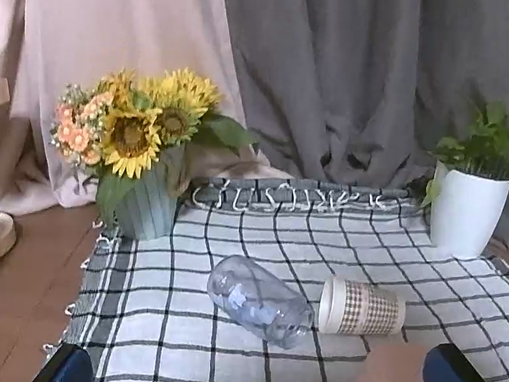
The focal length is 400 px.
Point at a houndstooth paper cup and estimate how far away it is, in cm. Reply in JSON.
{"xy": [351, 307], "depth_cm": 44.2}
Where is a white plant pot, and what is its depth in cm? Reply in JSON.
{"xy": [466, 207], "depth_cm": 60.4}
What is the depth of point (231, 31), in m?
0.702
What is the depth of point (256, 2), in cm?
62.3
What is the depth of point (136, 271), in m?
0.579
